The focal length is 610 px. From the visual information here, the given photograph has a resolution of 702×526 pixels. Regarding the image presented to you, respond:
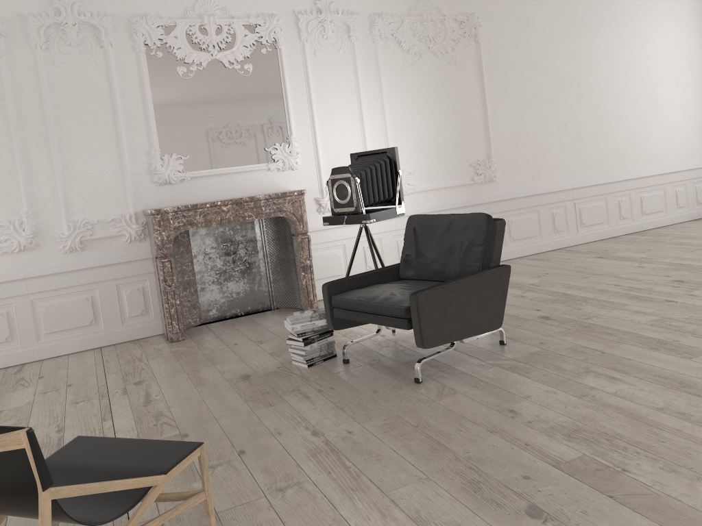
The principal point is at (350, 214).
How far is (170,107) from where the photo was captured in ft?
19.6

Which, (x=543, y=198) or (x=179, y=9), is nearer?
(x=179, y=9)

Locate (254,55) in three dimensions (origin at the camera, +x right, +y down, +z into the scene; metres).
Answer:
(-1.01, -1.66, 6.33)

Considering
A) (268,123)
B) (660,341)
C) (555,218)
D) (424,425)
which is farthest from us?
(555,218)

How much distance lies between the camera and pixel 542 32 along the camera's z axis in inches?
311

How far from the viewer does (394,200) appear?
517 cm

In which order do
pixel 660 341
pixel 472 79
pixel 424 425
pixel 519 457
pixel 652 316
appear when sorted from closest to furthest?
1. pixel 519 457
2. pixel 424 425
3. pixel 660 341
4. pixel 652 316
5. pixel 472 79

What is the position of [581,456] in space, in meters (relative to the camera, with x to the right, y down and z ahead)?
(1.01, 1.06, 2.66)

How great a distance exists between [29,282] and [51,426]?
2062 millimetres

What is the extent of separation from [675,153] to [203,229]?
6947 mm

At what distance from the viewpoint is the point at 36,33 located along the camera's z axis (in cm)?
545

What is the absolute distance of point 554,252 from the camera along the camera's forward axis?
784 centimetres

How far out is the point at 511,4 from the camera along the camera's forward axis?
7677 mm

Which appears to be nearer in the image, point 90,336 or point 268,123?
point 90,336

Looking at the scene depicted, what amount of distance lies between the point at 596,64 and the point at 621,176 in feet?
5.23

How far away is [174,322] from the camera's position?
5.59 metres

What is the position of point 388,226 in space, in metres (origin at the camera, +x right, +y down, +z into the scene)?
(0.43, 0.14, 6.97)

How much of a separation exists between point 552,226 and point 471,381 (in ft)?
15.7

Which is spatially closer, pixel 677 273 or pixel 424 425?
pixel 424 425

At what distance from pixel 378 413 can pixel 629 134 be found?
678 centimetres

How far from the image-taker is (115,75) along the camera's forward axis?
576cm

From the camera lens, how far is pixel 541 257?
7.56 meters

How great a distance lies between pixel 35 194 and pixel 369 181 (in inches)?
121
